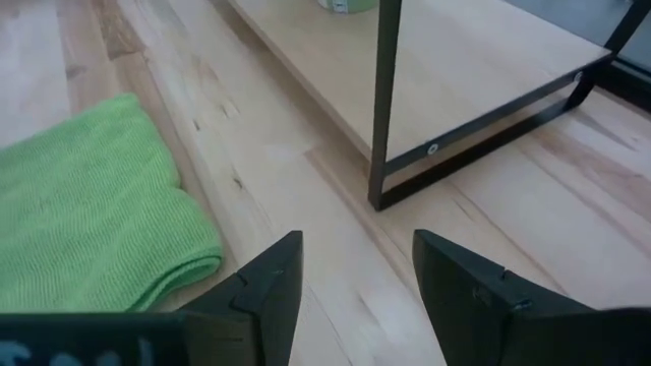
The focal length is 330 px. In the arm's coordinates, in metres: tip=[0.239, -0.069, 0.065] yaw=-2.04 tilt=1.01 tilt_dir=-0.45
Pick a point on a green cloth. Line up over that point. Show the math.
Green cloth: at (109, 238)
Going straight down, the gripper lands at: (352, 317)
Offset right in the picture ≈ -0.142 m
Offset up in the picture ≈ 0.042 m
Picture right, in the arm's axes = (cos(yaw), sin(yaw)) = (cos(-2.04), sin(-2.04)) = (-0.452, -0.892)
Picture up, in the arm's axes = (-sin(yaw), cos(yaw)) = (0.892, -0.452)
Move = offset right * picture right + offset up * picture up = -0.142 * (-0.452, -0.892) + 0.042 * (0.892, -0.452) = (0.102, 0.108) m
New position = tip + move = (0.239, -0.069) + (0.102, 0.108) = (0.341, 0.039) m
Length of the move = sqrt(0.102^2 + 0.108^2) = 0.149 m
Lined up to begin with (within 0.02 m)? 0.149 >= 0.02, so no
